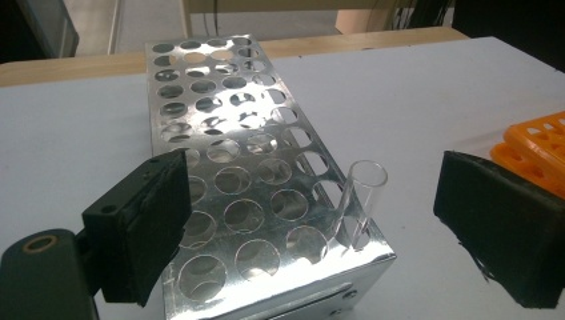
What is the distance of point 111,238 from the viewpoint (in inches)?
2.44

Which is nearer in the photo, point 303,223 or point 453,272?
point 303,223

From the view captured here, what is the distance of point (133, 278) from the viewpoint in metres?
0.07

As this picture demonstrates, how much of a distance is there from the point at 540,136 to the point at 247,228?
0.916 feet

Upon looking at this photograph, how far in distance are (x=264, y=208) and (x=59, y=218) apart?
0.556 ft

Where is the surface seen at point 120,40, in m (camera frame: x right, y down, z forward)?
(-1.039, -0.767, 1.843)

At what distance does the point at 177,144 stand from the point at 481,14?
143.7cm

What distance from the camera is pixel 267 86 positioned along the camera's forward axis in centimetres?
22.1

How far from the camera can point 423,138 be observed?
313 mm

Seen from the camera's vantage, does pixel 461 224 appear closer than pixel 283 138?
Yes

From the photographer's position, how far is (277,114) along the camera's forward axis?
19.8cm

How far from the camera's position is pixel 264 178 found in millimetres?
157

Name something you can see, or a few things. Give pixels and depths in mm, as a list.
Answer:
- metal rack [233, 166]: 161 mm

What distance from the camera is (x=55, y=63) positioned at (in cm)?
39.2

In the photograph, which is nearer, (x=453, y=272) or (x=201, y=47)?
(x=453, y=272)

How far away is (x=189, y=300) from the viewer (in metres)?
0.11

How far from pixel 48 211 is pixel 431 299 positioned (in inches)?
11.02

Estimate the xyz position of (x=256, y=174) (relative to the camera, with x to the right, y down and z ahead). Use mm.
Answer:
(-14, 7, 158)
